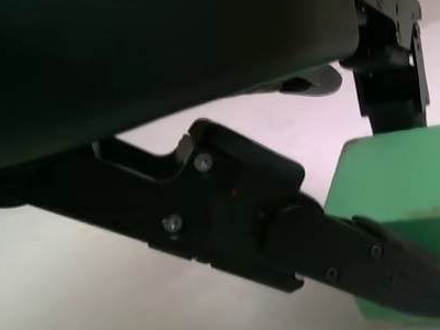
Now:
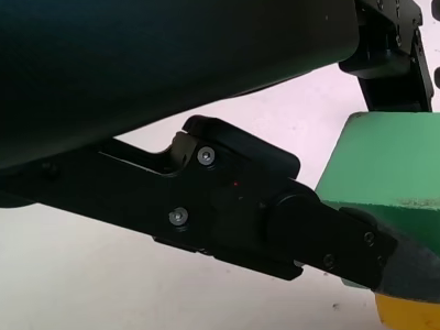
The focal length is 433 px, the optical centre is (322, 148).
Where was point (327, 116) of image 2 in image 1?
out of view
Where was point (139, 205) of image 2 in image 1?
on the gripper
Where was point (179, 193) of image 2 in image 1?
on the gripper
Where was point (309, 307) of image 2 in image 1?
out of view
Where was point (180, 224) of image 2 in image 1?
on the gripper
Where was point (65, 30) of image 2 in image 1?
on the gripper
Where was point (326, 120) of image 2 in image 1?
out of view
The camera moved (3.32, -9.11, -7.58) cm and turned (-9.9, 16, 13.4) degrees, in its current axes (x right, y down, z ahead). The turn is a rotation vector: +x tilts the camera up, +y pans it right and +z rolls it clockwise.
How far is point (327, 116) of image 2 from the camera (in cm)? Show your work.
Match in image 1: out of view, so can't triangulate
Depth by eye ≈ 41.5 cm
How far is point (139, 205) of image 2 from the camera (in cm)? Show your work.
Match in image 1: it moves with the camera, so can't triangulate
Depth by eye ≈ 8.0 cm
